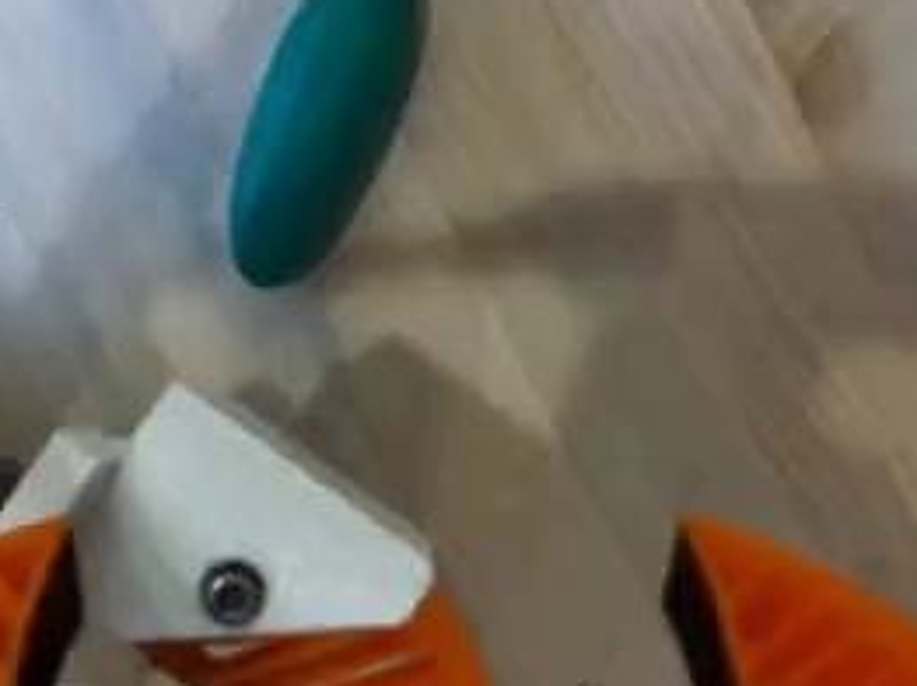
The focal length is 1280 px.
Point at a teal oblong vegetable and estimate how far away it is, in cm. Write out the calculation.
Position in the image: (344, 61)
Edges: (261, 93), (389, 141)
Apparent size = √((389 − 261)² + (141 − 93)²) = 137 px
Physical size ≈ 3.5 cm
Depth = focal length × physical size ÷ apparent size = 1280 × 3.5 ÷ 137 = 32.7 cm
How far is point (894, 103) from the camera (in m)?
0.32
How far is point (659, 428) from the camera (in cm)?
35.0
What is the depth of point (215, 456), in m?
0.20
